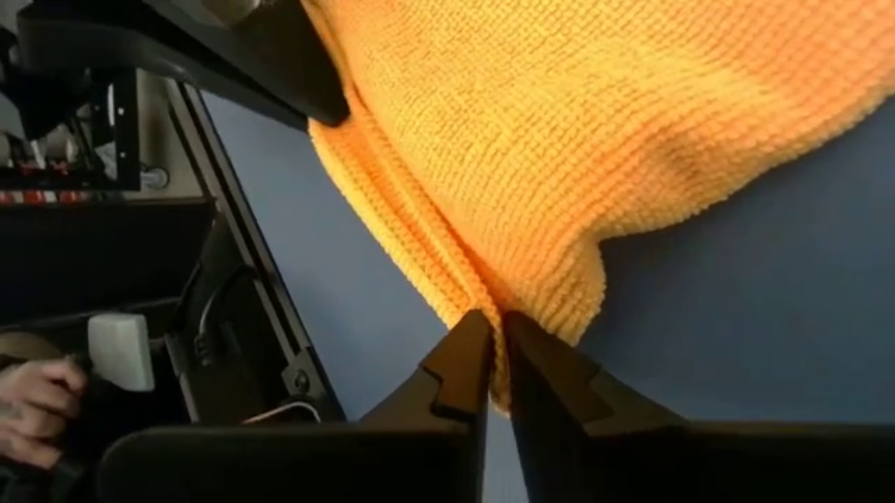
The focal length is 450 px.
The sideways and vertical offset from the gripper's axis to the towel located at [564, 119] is 11 mm right and 49 mm up.
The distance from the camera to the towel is 86 mm.
